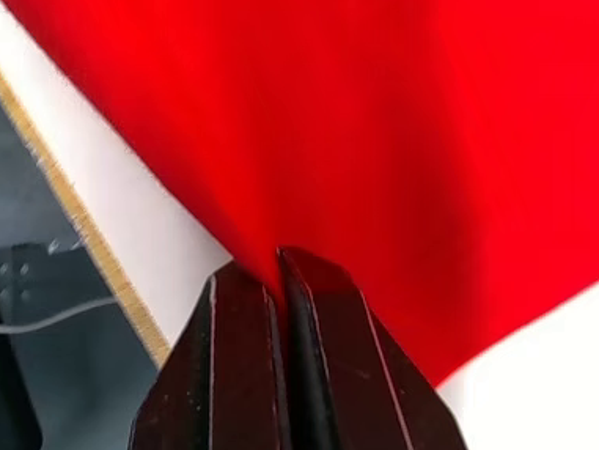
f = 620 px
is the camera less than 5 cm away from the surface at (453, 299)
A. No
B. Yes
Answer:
A. No
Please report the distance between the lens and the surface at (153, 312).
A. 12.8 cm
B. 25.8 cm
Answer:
A. 12.8 cm
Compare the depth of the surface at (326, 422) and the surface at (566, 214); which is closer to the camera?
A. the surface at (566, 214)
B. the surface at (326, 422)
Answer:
B. the surface at (326, 422)
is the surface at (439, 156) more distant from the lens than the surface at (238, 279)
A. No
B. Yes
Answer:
B. Yes
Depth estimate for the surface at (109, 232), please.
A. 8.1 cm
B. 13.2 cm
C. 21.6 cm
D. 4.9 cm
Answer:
B. 13.2 cm
